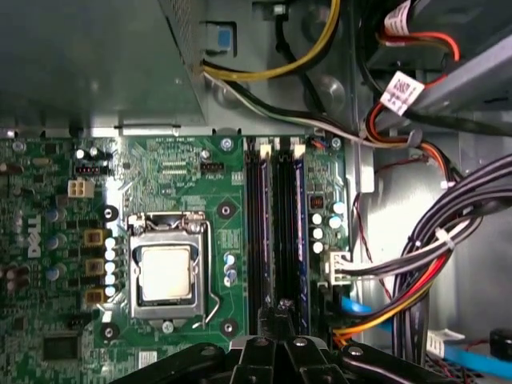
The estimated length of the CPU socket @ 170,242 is 2.6 inches.
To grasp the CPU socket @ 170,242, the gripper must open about 1.8 inches.
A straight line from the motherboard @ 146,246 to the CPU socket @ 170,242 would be 0.6 inches long.
